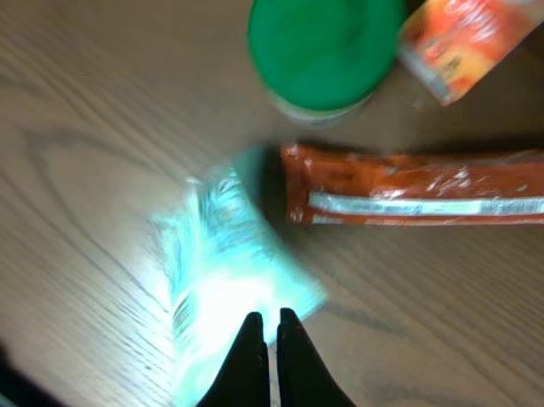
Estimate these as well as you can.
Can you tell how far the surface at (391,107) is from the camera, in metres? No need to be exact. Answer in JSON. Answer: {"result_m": 0.24}
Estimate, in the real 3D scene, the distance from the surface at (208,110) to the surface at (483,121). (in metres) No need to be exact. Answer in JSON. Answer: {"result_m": 0.17}
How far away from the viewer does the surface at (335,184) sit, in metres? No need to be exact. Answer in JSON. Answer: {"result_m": 0.23}
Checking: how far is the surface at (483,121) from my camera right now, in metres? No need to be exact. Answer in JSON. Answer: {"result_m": 0.23}
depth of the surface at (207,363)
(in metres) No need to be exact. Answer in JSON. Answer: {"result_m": 0.26}
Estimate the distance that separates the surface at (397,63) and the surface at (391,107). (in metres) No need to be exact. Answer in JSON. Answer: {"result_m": 0.03}
